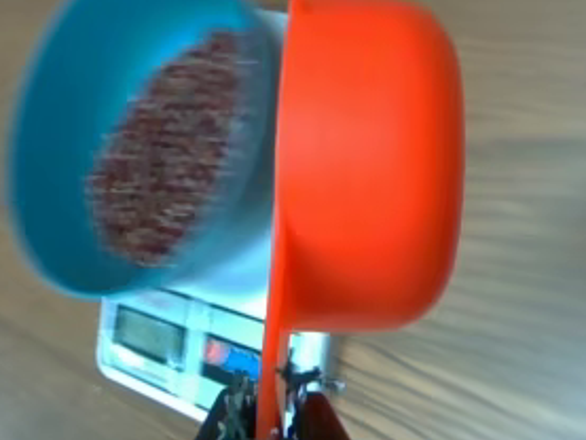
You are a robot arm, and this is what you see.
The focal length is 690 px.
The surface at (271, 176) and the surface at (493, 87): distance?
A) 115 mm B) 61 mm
A
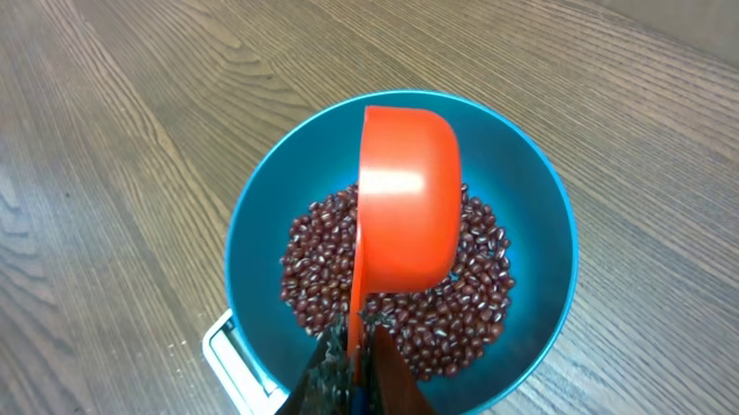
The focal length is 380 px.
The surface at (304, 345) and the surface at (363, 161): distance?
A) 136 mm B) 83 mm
A
